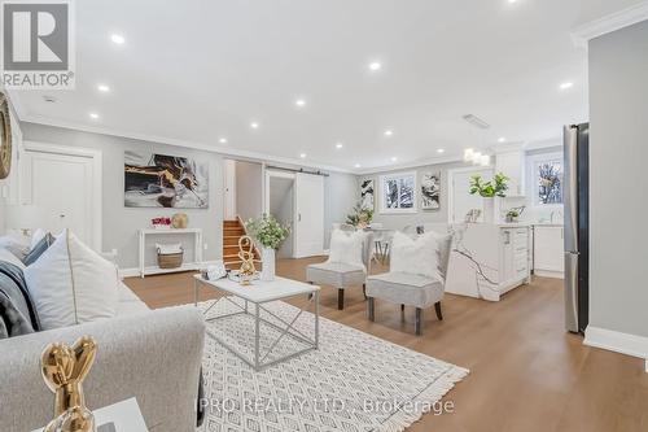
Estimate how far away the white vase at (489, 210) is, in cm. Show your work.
Endpoints: (488, 197), (488, 223)
Real span ≈ 37.8 cm
Span in the image = 223 - 197 = 26 px
Focal length ≈ 300 px
Depth = focal length × real span / span in the image = 300 × 37.8 / 26 = 436.2 cm
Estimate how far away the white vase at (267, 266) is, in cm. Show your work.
Endpoints: (268, 247), (268, 281)
Real span ≈ 29.5 cm
Span in the image = 281 - 247 = 34 px
Depth = focal length × real span / span in the image = 300 × 29.5 / 34 = 260.3 cm
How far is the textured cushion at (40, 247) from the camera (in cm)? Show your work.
Endpoints: (52, 234), (24, 264)
Real span ≈ 21.3 cm
Span in the image = √((52 - 24)² + (264 - 234)²) = 41 px
Depth = focal length × real span / span in the image = 300 × 21.3 / 41 = 155.9 cm
